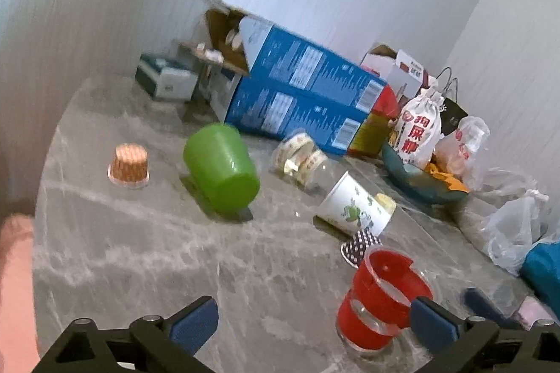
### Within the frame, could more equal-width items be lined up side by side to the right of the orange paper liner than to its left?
yes

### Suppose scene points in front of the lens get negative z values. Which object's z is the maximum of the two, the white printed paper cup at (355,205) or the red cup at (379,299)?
the red cup

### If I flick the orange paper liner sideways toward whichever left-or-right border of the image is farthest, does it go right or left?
right

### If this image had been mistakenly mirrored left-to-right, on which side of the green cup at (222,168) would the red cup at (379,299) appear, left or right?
left

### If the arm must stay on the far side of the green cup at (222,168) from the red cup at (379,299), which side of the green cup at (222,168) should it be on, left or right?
left

